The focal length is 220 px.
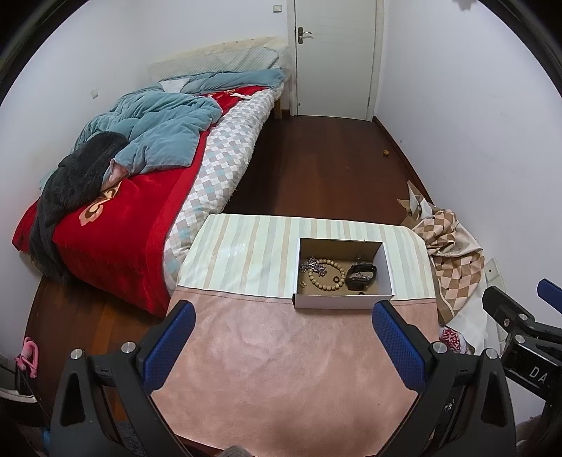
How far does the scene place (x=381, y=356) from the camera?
0.330 m

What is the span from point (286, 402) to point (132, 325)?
866mm

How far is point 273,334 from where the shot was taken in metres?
0.373

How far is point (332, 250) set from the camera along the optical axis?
443mm

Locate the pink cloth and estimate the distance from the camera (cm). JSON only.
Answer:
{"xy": [281, 362], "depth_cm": 33.9}

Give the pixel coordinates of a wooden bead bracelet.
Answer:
[328,274]

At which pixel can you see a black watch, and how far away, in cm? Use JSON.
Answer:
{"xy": [362, 276], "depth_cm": 43.5}

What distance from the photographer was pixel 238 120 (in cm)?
91.8

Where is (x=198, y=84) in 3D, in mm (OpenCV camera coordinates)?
(-786, -1428, 1512)

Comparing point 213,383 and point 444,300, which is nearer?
point 213,383

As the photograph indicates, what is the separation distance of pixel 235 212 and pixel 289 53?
1702mm

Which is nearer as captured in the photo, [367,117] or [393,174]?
[393,174]

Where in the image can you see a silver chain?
(313,265)

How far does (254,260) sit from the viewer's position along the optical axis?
47.4 cm

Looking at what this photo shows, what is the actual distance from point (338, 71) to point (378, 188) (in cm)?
141.6

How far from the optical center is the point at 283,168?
1453mm

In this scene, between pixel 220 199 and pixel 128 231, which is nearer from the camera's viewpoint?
pixel 128 231

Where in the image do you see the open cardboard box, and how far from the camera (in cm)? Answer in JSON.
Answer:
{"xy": [342, 301], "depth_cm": 35.9}

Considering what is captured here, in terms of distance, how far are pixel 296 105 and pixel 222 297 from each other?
7.476ft

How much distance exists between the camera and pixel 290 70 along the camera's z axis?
165.5 cm

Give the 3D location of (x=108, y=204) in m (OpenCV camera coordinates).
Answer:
(-0.596, -0.113, 0.548)

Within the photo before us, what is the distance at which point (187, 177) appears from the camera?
0.610 m
